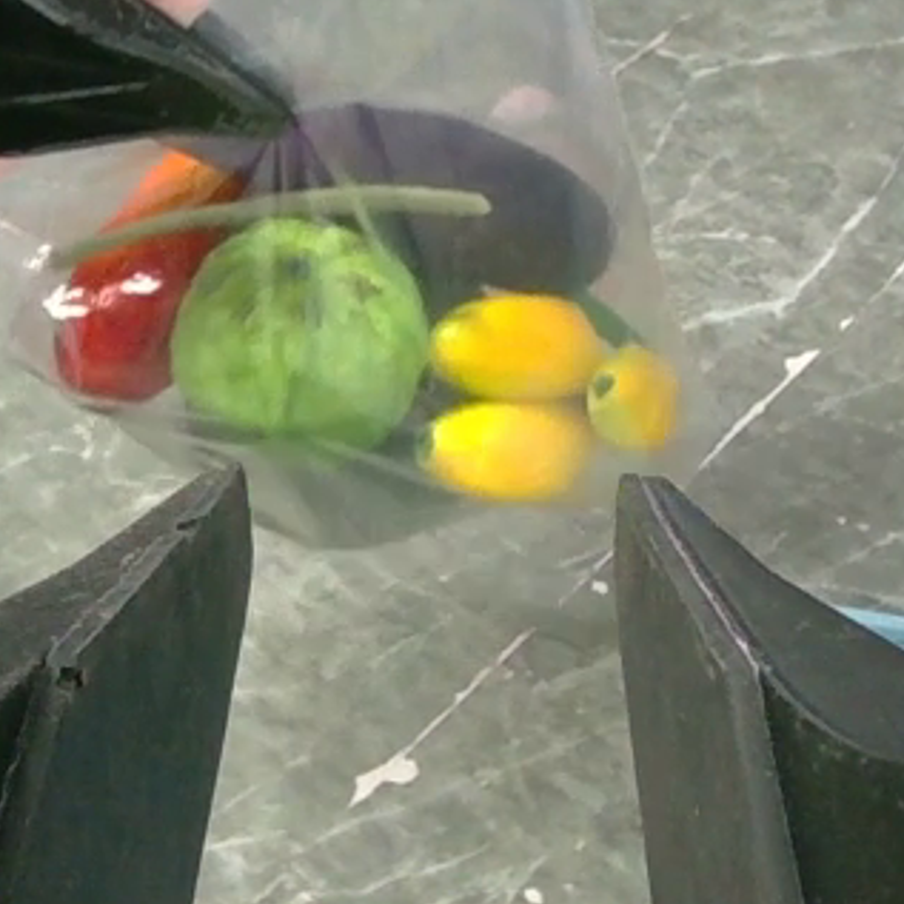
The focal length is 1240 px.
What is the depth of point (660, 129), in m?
0.756
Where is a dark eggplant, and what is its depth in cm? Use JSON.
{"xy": [540, 218], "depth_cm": 36.2}
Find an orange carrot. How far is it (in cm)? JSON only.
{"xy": [169, 186], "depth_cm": 35.6}
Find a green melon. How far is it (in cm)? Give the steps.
Location: (303, 335)
Edge pixels: (183, 301), (429, 362)
Size in the image = sqrt((429 - 183)^2 + (362 - 301)^2) = 253 px
Physical size ≈ 7.2 cm
Distance from the camera = focal length * physical size / size in the image = 1240 * 7.2 / 253 = 35.3 cm
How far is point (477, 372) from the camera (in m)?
0.368
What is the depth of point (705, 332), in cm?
67.2
